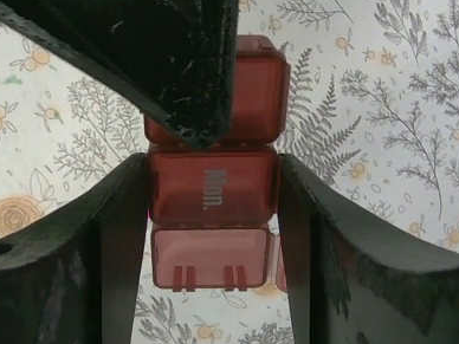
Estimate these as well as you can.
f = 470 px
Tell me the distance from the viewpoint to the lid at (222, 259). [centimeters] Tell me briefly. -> Measured from the camera, the lid at (222, 259) is 14.7 cm away.
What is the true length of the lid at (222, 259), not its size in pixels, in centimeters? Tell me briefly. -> The estimate for the length of the lid at (222, 259) is 3.7 cm.
